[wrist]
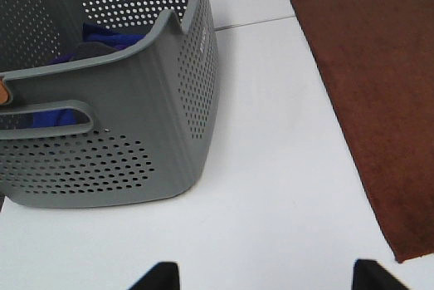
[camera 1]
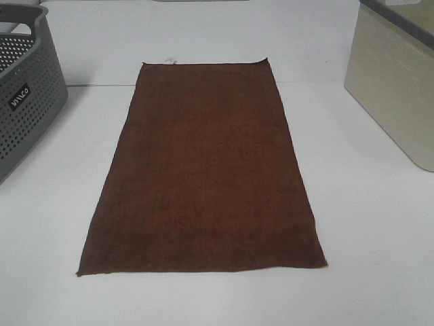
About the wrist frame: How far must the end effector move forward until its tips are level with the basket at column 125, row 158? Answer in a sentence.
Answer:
For the fingertips to be even with the basket at column 125, row 158, the arm must advance 11.2 inches.
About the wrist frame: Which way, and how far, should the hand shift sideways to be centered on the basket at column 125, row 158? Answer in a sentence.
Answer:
The side-to-side move that centers the gripper on the basket at column 125, row 158 is 5.2 inches to the left.
